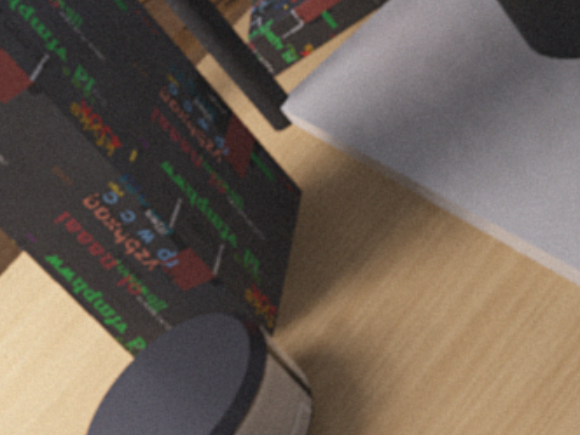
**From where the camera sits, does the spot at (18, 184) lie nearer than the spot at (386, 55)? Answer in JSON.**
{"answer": true}

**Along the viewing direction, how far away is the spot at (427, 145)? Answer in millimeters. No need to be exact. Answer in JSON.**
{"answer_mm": 408}

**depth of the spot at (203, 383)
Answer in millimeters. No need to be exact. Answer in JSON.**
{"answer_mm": 336}

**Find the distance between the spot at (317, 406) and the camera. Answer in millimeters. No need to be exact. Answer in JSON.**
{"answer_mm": 350}

